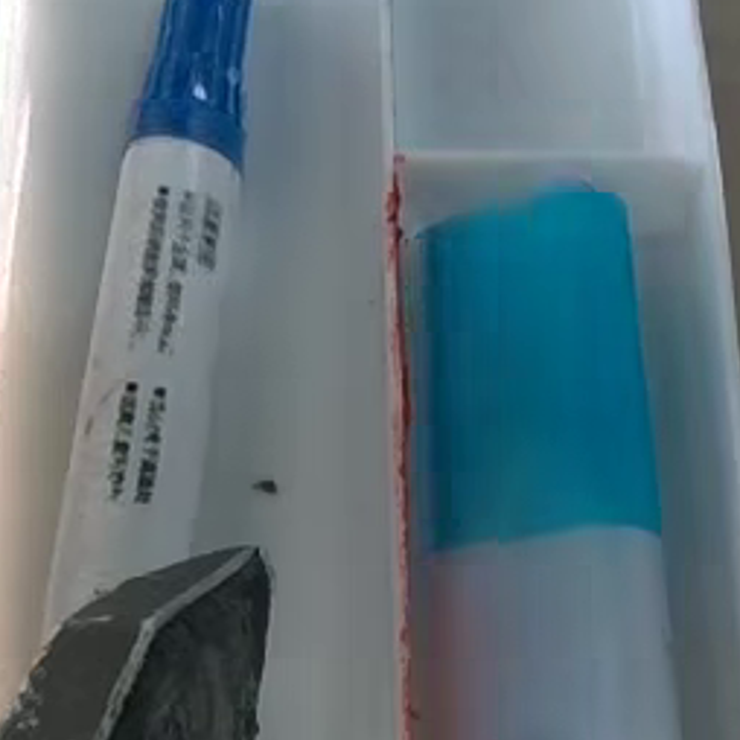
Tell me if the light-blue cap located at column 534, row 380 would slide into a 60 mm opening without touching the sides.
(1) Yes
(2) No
(1) Yes

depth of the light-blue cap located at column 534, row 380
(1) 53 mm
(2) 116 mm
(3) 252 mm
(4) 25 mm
(2) 116 mm

